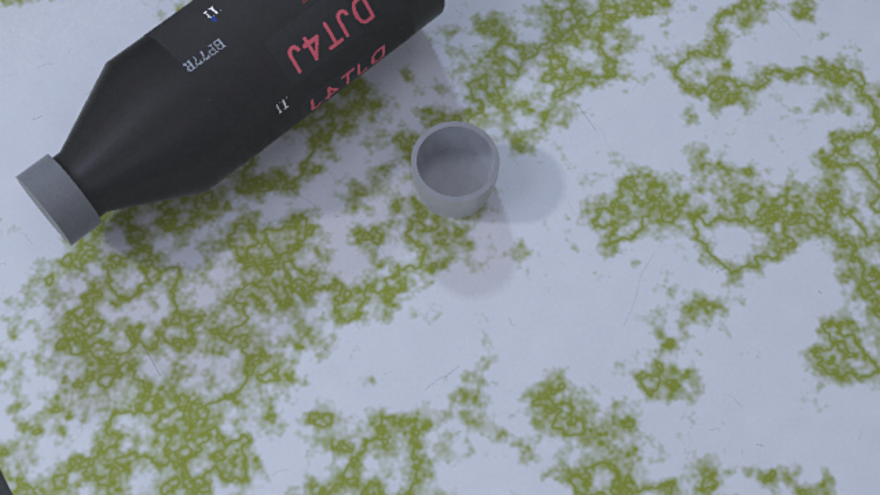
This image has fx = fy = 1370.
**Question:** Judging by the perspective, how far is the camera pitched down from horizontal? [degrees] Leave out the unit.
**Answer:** 68

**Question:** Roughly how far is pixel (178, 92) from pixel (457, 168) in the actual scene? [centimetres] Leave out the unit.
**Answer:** 11

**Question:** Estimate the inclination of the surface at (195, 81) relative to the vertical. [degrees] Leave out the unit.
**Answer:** 72

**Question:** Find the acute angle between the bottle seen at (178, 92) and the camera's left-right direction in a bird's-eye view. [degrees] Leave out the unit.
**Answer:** 42

